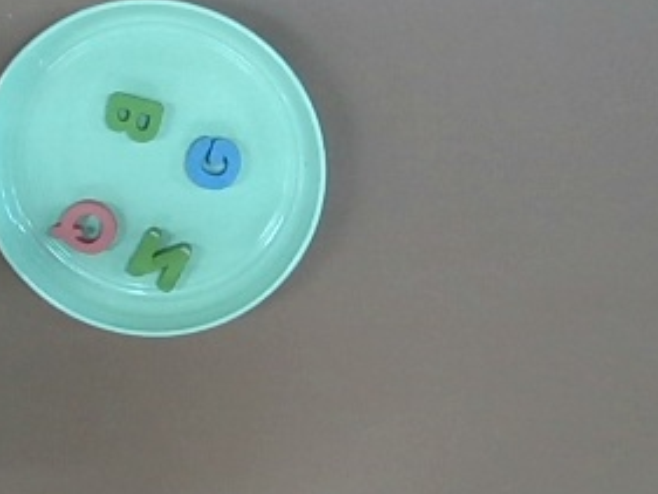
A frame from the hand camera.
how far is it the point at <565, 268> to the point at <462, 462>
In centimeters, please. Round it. It comes to 15 centimeters.
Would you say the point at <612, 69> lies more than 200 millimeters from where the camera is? yes
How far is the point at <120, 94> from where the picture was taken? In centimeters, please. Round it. I'd estimate 51 centimeters.
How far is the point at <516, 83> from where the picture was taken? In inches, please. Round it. Approximately 21 inches.
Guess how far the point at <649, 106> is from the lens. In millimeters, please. It's 548 millimeters away.
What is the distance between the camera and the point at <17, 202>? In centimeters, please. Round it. Somewhere near 52 centimeters.
